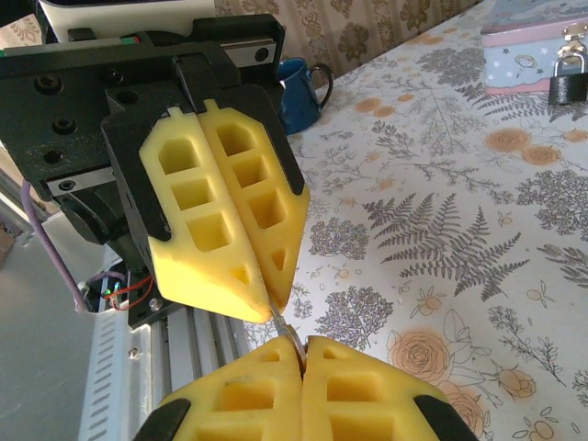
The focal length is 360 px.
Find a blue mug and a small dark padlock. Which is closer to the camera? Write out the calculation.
Blue mug: pixel (300, 107), depth ≈ 52.0 cm
Small dark padlock: pixel (568, 89), depth ≈ 36.3 cm
Comparison: 36.3 < 52.0
Answer: small dark padlock
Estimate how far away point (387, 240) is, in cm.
33.1
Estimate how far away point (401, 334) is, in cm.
26.2
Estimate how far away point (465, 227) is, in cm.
30.9
